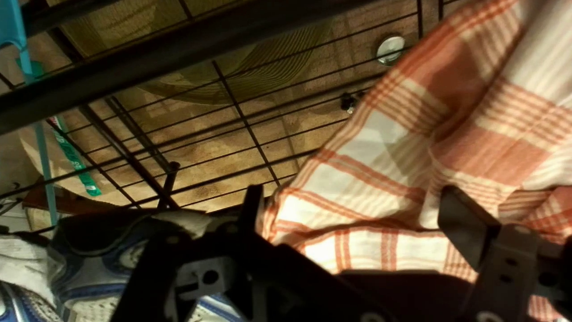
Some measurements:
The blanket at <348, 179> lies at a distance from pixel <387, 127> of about 3.4 cm.
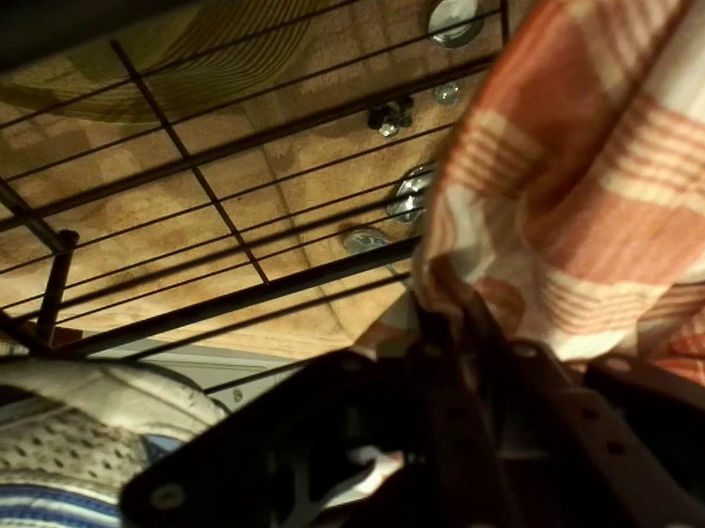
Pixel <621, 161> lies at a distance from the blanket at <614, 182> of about 0.5 cm.
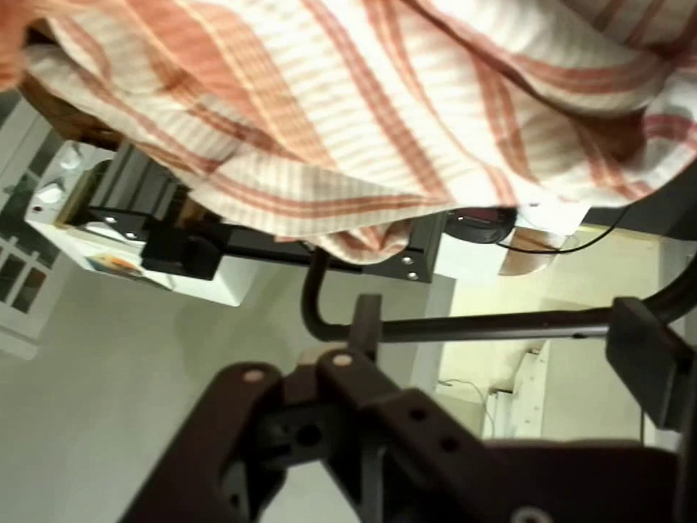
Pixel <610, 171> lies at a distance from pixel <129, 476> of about 229.7 cm.
